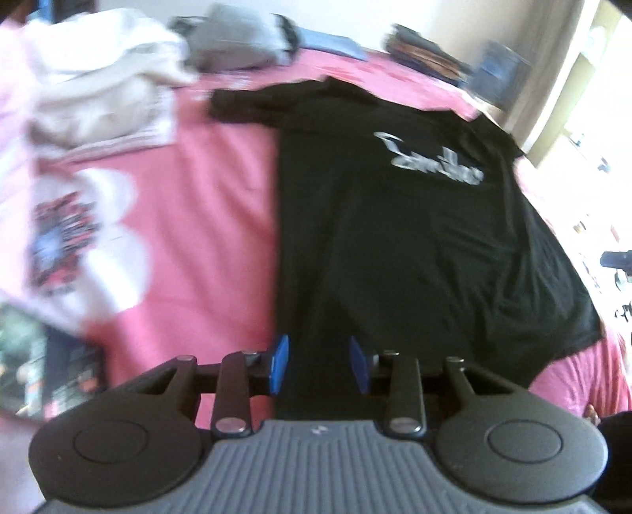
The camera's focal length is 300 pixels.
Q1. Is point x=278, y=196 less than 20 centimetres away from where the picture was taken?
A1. No.

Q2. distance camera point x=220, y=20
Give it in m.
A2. 0.374 metres.

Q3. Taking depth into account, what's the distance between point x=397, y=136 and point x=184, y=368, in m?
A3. 0.423 metres.

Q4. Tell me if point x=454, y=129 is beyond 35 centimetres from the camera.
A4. Yes.

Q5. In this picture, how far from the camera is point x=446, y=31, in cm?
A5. 121.4 centimetres.

